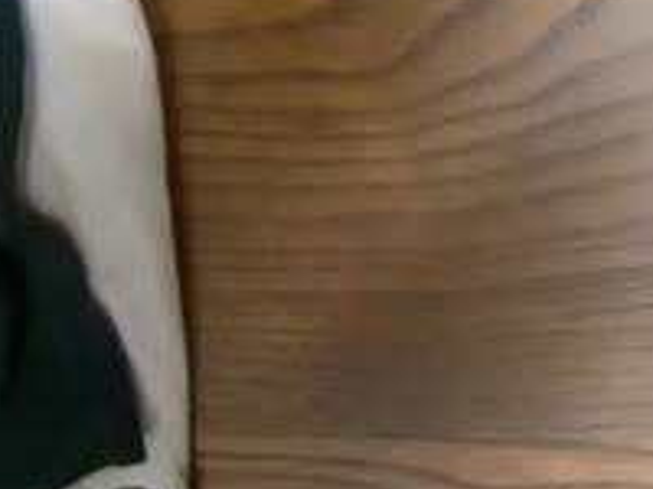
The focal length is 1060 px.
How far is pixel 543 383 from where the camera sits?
0.28 metres

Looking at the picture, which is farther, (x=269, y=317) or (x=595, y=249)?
(x=269, y=317)

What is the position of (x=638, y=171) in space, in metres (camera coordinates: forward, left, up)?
(0.264, -0.080, 0.019)

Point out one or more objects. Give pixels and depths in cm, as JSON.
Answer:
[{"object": "whitish garment", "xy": [93, 76], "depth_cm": 26.3}]

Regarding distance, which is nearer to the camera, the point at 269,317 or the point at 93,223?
the point at 93,223

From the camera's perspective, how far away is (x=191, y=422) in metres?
0.30

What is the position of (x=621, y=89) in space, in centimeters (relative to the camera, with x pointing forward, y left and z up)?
(26.1, -7.5, 3.9)

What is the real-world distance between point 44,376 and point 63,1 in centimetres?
9.0

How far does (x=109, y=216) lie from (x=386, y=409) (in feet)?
0.28

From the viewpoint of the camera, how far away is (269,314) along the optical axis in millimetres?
290

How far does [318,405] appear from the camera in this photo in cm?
29.3

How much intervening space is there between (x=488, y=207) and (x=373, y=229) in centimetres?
3.0

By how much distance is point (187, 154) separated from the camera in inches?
11.26

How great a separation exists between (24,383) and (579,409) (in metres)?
0.14

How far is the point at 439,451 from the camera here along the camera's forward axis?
0.29 metres

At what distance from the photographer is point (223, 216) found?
28.7cm

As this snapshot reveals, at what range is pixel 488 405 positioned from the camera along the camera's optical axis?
0.931 ft
